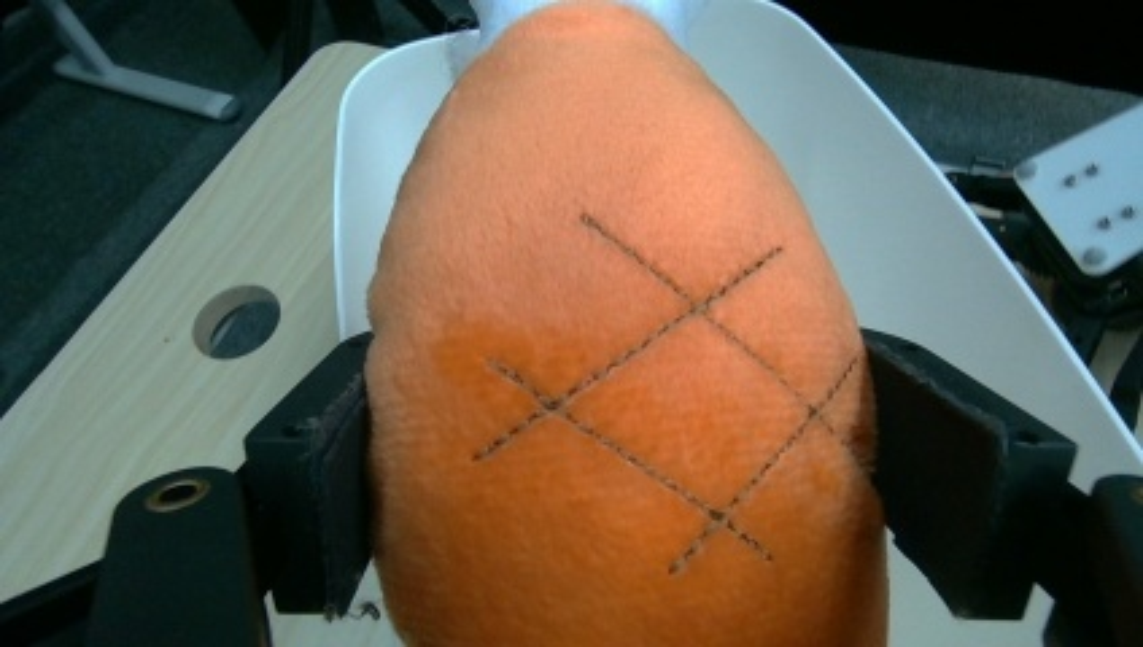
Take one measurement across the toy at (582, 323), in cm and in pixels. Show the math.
True span ≈ 6.6 cm
Opposite edges: (370, 323), (858, 323)
Span in pixels = 858 - 370 = 488 px
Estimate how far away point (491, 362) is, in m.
0.07
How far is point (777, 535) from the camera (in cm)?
6.9
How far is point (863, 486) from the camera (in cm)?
7.7
